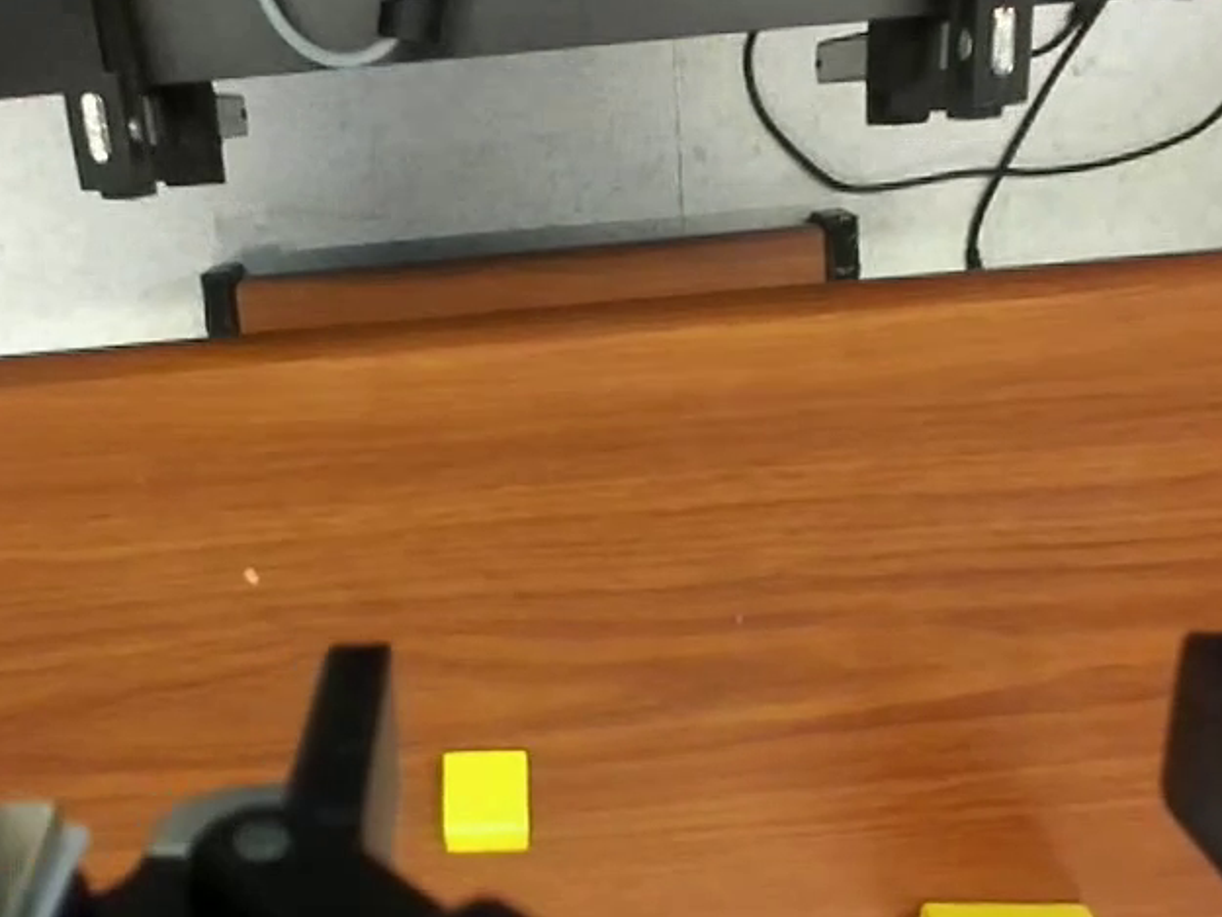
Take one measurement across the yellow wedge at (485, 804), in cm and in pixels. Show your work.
True span ≈ 3.8 cm
Edge pixels: (485, 749), (485, 853)
Span in pixels = 853 − 749 = 104 px
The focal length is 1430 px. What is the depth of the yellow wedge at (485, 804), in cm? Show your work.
Distance from the camera = focal length × true span ÷ span in pixels = 1430 × 3.8 ÷ 104 = 52.2 cm
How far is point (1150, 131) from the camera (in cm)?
117.6
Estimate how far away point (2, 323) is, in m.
1.211
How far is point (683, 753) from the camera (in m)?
0.525
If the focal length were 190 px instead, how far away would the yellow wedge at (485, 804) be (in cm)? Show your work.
Distance from the camera = focal length × true span ÷ span in pixels = 190 × 3.8 ÷ 104 = 6.9 cm
